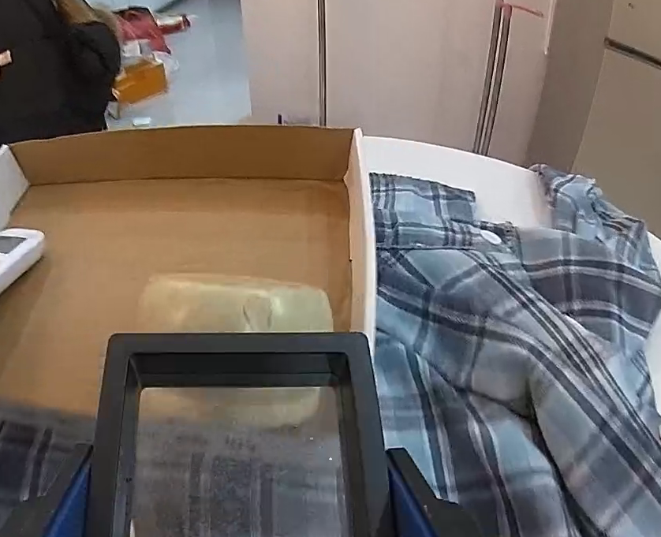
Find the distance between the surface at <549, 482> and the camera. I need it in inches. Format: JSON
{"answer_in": 6.4}
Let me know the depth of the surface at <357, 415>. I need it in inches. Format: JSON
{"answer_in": 4.5}
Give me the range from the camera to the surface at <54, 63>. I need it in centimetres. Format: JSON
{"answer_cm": 108.4}
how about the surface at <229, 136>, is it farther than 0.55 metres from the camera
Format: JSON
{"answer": false}
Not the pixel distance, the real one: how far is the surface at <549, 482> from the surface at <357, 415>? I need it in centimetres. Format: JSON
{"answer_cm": 10.4}
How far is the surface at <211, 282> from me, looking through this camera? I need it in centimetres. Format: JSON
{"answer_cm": 16.0}
